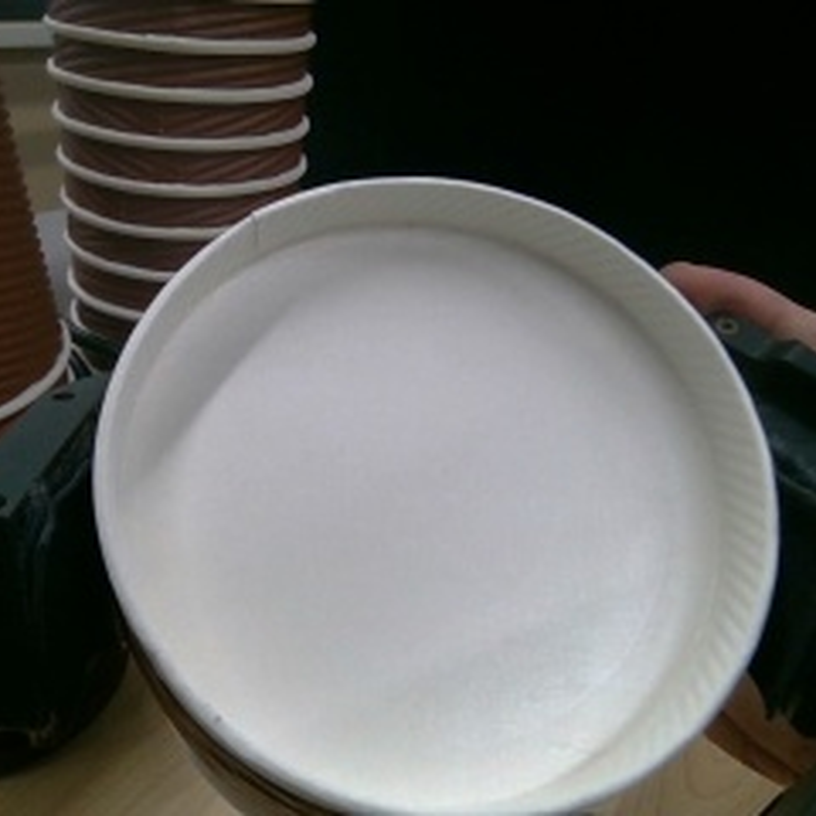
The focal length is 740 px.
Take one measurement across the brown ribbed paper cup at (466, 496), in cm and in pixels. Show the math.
Real span ≈ 7.5 cm
Edge pixels: (96, 496), (773, 496)
Span in the image = 773 - 96 = 677 px
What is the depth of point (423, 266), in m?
0.111
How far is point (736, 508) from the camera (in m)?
0.086
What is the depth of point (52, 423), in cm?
9.2
